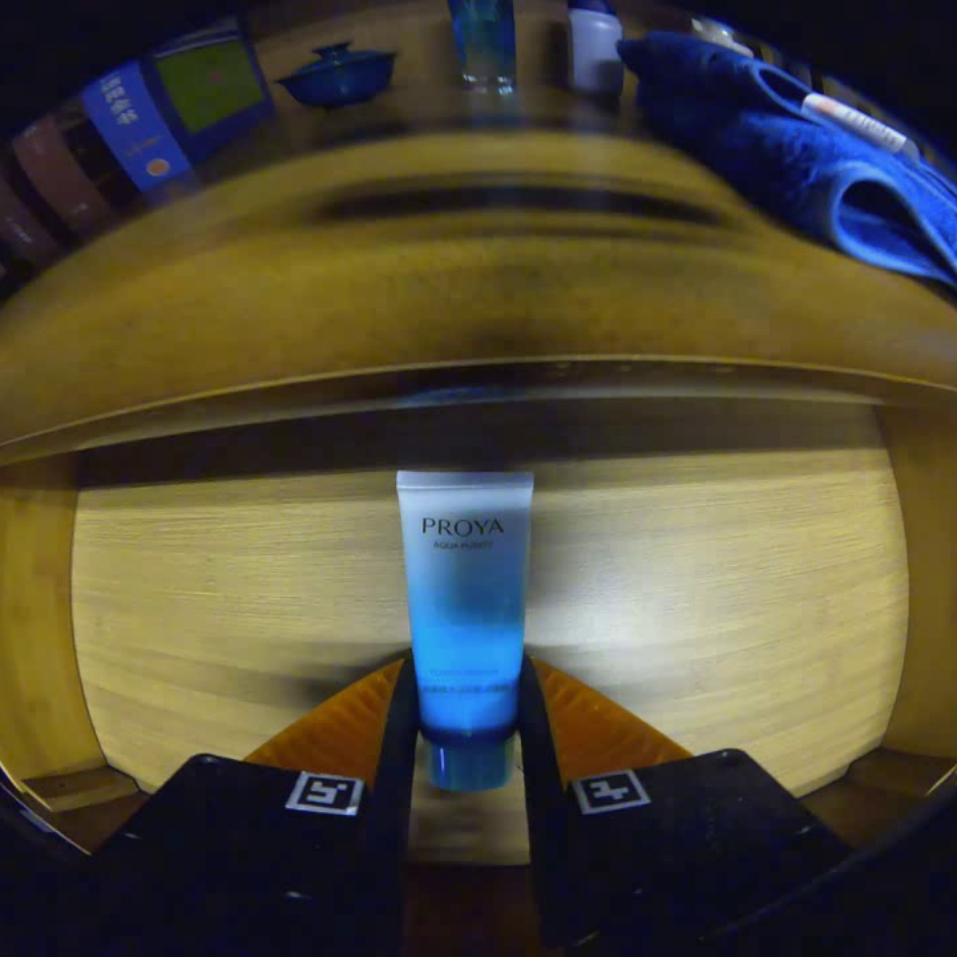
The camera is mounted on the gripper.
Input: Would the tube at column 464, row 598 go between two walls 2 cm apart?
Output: Nope.
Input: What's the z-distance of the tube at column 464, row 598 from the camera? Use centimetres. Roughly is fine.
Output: 11 cm.
